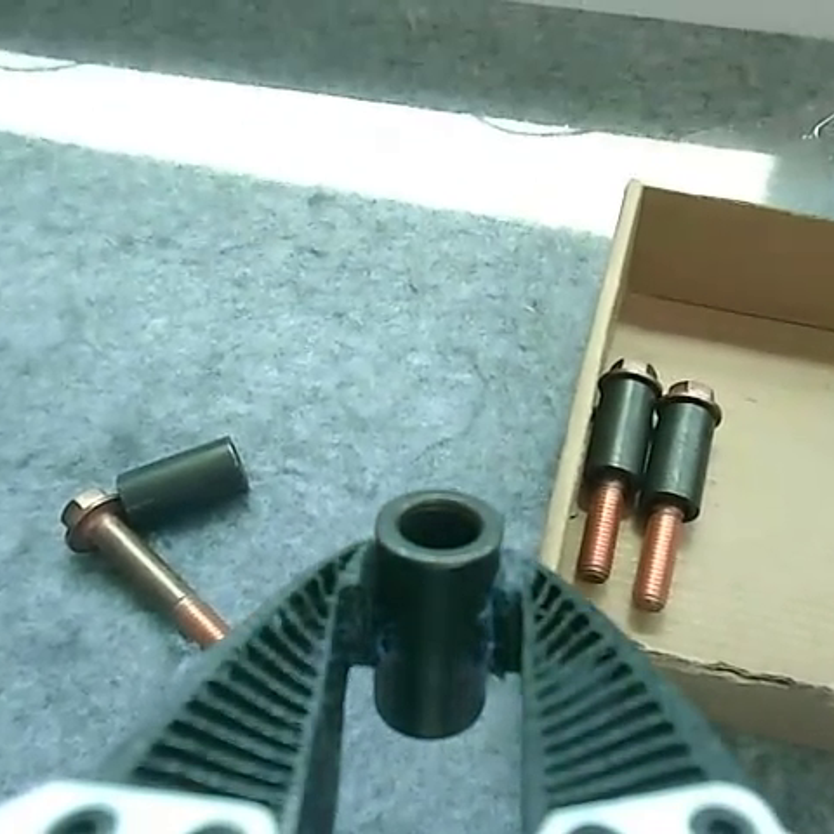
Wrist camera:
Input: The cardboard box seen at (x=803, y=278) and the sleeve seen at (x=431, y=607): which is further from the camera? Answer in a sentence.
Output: Comparing how far the cardboard box seen at (x=803, y=278) and the sleeve seen at (x=431, y=607) are from the camera, the farther is the cardboard box.
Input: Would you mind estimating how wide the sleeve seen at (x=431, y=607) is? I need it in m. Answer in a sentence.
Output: A gripper closing on the sleeve seen at (x=431, y=607) needs an opening of about 0.017m.
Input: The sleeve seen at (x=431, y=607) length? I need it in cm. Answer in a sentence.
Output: The estimate for the length of the sleeve seen at (x=431, y=607) is 3.9cm.
